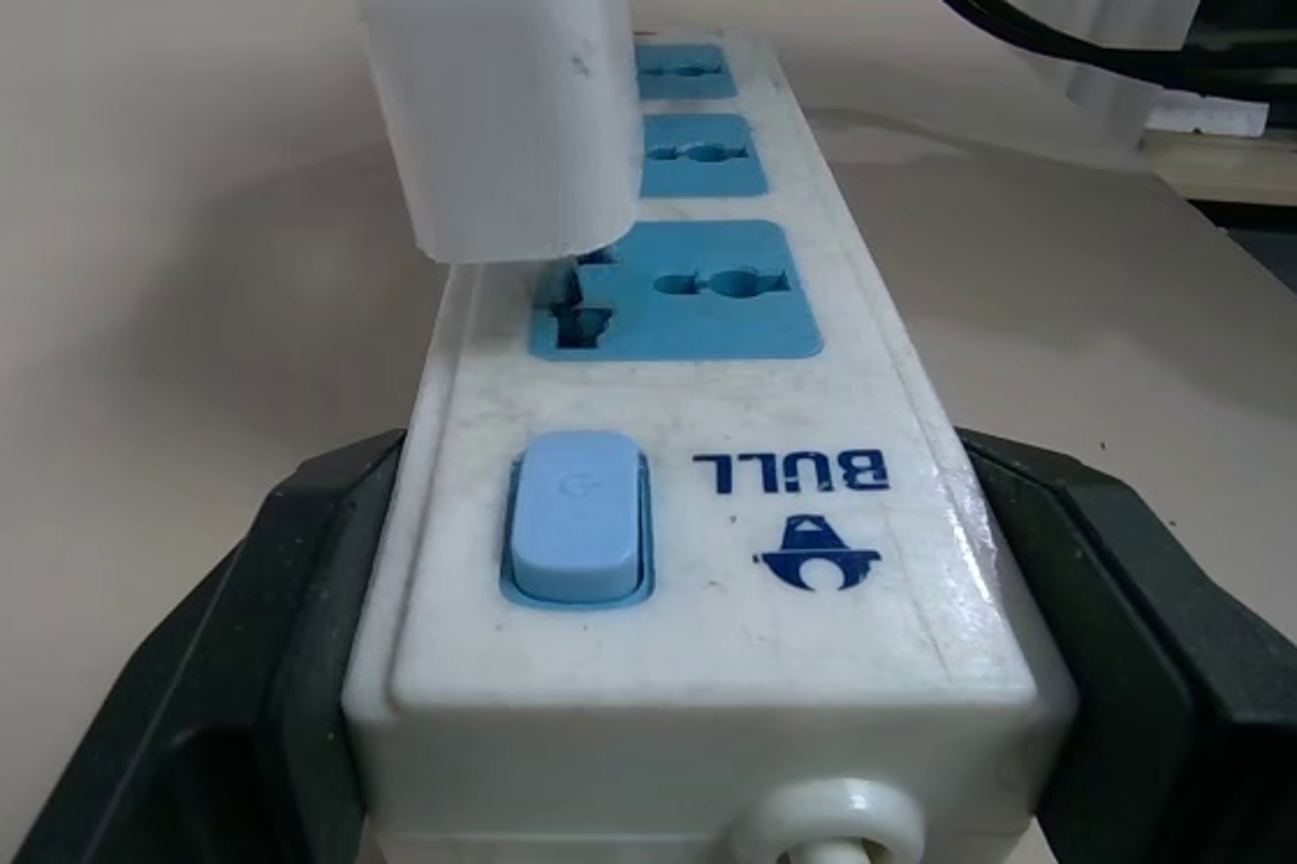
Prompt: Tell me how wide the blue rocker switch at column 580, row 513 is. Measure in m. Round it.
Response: 0.01 m, roughly.

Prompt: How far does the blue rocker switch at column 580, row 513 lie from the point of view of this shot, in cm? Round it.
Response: It's roughly 8 cm from the lens.

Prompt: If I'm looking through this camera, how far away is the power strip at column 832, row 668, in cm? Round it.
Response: 7 cm from the camera.

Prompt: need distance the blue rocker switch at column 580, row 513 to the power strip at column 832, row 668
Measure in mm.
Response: Estimated: 24 mm.

